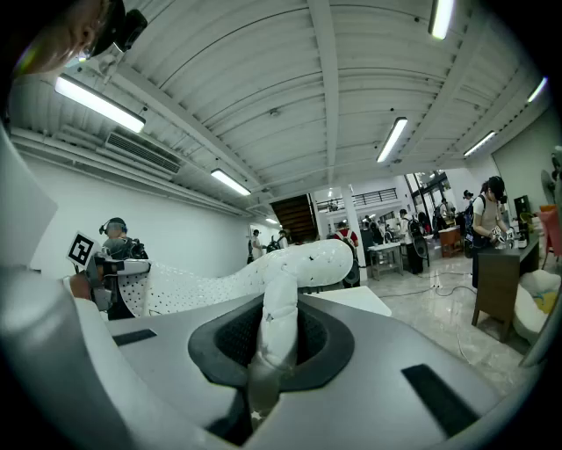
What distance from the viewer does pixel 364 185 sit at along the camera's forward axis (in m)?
5.651

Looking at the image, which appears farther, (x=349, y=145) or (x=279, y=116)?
(x=349, y=145)

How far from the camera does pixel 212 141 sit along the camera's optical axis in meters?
1.549

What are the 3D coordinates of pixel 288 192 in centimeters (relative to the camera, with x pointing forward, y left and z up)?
(405.8, -26.2, 100.4)

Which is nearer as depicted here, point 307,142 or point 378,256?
point 307,142

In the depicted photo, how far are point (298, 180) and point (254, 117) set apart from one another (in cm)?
219.2

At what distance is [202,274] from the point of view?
2.795 m

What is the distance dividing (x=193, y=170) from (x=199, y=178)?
0.343 metres

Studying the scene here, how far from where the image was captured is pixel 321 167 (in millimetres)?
2983

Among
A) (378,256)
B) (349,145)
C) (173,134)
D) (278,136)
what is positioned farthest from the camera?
(378,256)

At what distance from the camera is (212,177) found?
262.8cm

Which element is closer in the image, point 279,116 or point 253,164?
point 279,116

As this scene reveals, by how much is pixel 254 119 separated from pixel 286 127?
0.512m

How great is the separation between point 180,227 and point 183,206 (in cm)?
49.2

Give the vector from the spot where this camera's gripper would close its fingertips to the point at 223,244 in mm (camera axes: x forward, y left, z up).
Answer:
(3613, 1658, -525)

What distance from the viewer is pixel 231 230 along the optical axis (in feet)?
13.729

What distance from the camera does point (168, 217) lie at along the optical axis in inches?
88.68

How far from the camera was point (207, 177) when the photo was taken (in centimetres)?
256.8

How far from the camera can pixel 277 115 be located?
1501 millimetres

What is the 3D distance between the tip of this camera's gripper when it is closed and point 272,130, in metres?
2.219

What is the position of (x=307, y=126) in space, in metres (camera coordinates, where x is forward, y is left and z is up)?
(1.737, -0.425, 1.516)

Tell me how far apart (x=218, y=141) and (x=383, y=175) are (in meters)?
4.178

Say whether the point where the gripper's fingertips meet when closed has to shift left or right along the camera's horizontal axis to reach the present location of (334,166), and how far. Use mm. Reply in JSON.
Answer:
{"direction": "right", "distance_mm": 1147}

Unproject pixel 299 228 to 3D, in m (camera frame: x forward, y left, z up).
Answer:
(5.175, -0.745, -0.115)

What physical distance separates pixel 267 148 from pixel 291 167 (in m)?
0.855

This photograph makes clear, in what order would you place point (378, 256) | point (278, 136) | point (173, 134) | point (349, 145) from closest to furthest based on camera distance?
point (173, 134), point (278, 136), point (349, 145), point (378, 256)

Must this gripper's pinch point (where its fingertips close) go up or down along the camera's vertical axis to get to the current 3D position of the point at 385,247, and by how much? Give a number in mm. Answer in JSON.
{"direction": "down", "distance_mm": 491}
